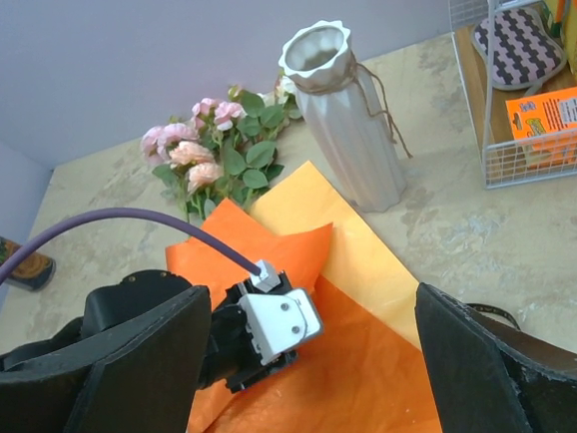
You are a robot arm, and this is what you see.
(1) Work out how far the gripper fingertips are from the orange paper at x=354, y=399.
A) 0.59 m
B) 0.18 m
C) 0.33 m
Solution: C
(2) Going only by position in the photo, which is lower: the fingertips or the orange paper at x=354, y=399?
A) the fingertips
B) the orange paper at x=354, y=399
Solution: B
